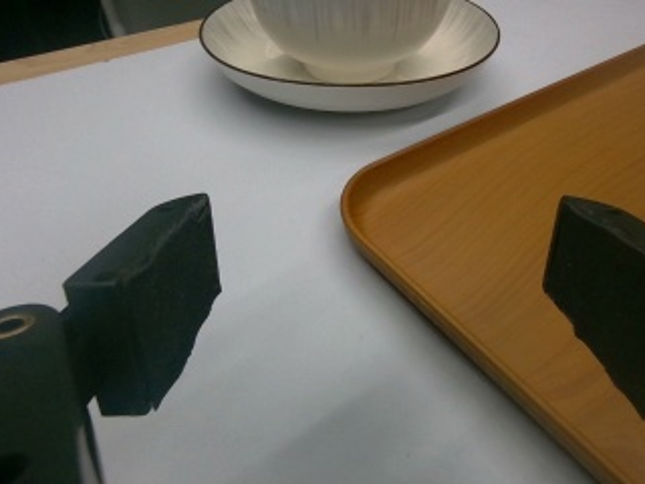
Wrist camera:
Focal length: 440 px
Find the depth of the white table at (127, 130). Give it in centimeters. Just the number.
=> 24.6
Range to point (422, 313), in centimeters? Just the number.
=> 15.0
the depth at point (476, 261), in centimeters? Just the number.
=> 16.2
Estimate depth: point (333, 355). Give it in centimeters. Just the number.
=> 14.0
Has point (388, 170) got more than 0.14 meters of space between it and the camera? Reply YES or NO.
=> YES
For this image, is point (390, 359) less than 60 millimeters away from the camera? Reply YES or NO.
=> NO
